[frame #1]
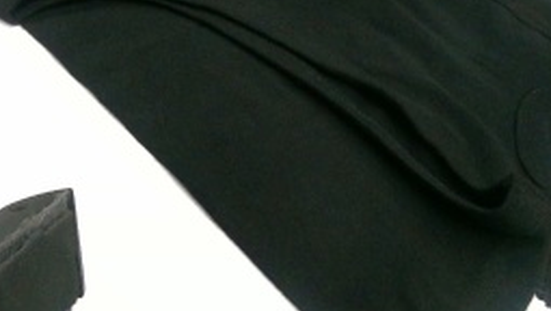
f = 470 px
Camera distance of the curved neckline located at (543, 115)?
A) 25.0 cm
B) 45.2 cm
A
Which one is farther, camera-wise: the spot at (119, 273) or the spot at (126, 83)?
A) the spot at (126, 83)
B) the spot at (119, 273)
A
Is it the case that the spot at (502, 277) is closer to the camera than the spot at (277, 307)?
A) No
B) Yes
A
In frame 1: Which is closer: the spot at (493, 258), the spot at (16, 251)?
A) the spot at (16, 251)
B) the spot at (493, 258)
A
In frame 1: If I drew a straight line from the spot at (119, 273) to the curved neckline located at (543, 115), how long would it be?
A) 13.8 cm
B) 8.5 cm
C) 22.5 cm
C
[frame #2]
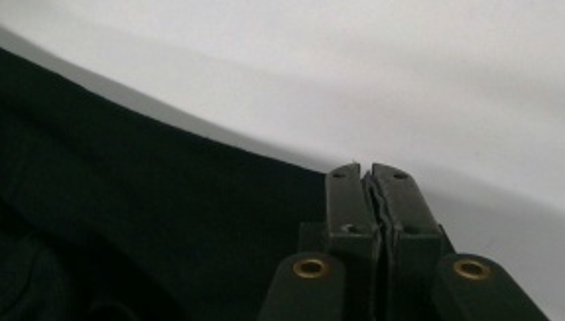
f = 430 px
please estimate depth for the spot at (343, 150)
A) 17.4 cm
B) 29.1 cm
A
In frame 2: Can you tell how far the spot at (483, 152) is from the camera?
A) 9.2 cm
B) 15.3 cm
B
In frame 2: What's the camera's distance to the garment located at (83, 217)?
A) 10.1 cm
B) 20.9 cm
B
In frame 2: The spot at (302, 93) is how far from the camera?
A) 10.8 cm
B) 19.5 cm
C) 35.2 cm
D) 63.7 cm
B
